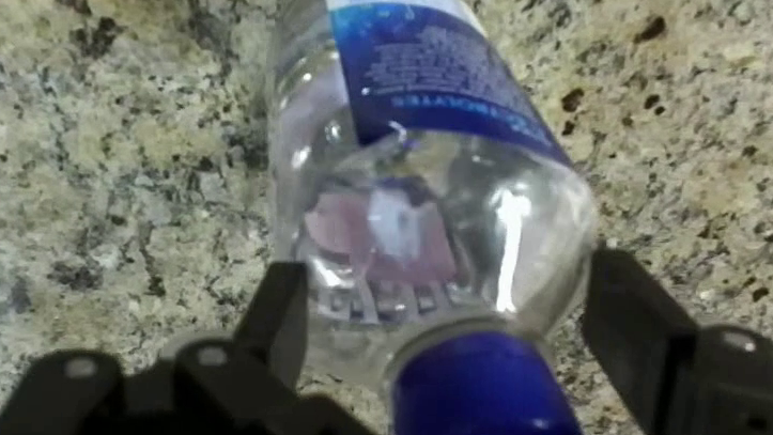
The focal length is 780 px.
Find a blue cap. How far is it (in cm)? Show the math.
Position in the image: (478, 400)
Edges: (392, 399), (565, 396)
Size in pixels = √((565 - 392)² + (399 - 396)²) = 173 px
Actual size ≈ 3.0 cm
Depth = focal length · actual size / size in pixels = 780 · 3.0 / 173 = 13.5 cm
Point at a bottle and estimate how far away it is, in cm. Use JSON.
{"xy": [431, 195], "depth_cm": 15.6}
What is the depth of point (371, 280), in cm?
15.6
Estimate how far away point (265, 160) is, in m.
0.294
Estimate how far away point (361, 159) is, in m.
0.161
